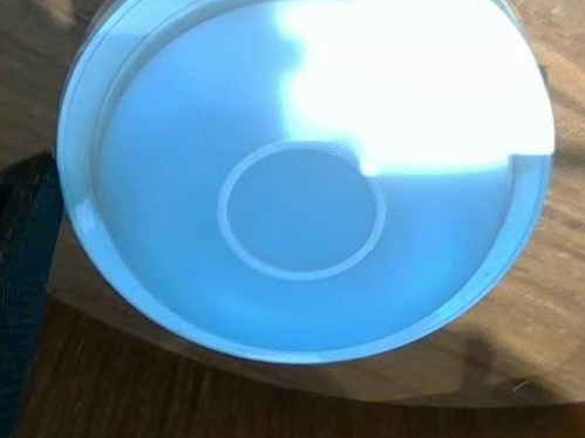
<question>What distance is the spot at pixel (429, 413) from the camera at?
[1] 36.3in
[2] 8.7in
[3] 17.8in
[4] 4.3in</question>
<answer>2</answer>
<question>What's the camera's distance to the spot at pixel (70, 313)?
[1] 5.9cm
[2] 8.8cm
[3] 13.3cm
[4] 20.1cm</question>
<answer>4</answer>
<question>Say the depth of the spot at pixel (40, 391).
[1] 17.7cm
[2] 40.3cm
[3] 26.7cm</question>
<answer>1</answer>
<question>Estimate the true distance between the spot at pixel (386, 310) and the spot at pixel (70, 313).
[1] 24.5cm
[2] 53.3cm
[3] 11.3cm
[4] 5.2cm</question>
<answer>3</answer>
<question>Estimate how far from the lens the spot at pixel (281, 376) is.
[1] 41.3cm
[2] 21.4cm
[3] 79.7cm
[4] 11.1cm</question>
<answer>2</answer>
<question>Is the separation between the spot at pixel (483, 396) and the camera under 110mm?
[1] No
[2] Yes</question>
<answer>1</answer>
